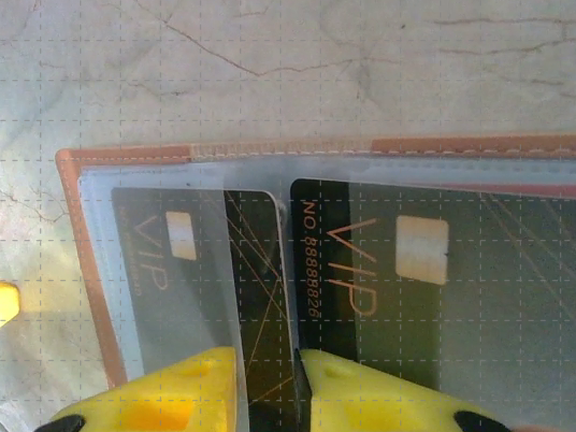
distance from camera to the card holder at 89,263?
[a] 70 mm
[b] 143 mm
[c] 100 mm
[b] 143 mm
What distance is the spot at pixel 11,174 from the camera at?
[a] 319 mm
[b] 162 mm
[b] 162 mm
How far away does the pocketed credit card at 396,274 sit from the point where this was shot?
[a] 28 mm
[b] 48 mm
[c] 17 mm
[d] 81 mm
[d] 81 mm
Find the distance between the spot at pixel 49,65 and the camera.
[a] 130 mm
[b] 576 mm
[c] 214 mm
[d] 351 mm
[a] 130 mm
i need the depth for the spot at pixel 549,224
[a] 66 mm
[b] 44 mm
[a] 66 mm
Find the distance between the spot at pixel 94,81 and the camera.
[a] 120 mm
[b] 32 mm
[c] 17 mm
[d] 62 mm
[a] 120 mm
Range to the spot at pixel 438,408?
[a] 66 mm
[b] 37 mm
[a] 66 mm
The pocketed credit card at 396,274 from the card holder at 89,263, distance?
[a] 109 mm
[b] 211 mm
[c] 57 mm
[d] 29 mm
[a] 109 mm
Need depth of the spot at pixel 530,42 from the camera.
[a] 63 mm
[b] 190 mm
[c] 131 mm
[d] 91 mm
[a] 63 mm
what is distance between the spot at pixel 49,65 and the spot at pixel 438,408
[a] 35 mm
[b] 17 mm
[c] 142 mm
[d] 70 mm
[c] 142 mm
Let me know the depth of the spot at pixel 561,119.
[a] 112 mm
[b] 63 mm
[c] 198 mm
[b] 63 mm
